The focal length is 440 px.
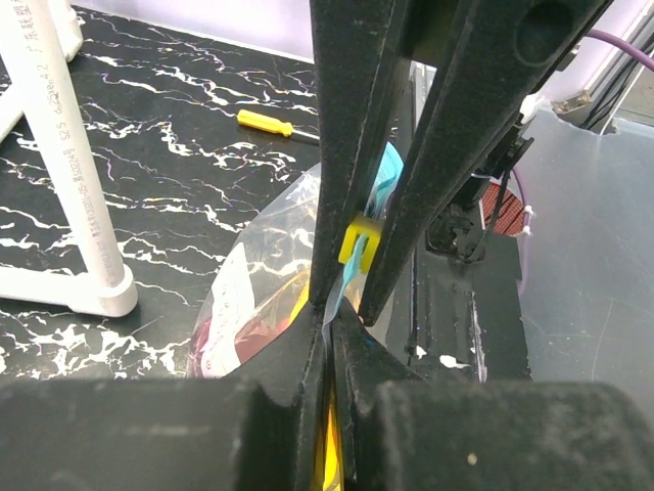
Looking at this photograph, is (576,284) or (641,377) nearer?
(641,377)

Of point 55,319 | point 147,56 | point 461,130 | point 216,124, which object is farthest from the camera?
point 147,56

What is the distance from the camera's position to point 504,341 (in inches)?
17.57

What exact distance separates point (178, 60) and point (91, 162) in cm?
42.8

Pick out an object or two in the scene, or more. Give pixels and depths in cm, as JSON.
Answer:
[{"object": "yellow screwdriver", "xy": [269, 123], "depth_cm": 56.2}]

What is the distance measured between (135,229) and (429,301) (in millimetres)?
310

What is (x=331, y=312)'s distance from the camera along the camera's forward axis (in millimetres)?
120

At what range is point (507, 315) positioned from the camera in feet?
1.529

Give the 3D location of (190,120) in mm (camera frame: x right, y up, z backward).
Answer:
(-171, 157, -558)

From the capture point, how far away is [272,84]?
634 millimetres

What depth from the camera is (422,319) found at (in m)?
0.448

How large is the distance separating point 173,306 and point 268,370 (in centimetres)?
35.0

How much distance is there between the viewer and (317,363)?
88 millimetres

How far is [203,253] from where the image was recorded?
1.460 ft

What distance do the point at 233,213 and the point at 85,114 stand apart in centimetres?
22.8

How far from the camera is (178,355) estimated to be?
0.379m

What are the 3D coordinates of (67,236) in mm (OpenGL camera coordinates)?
(-250, 8, -429)

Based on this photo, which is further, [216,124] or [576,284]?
[216,124]
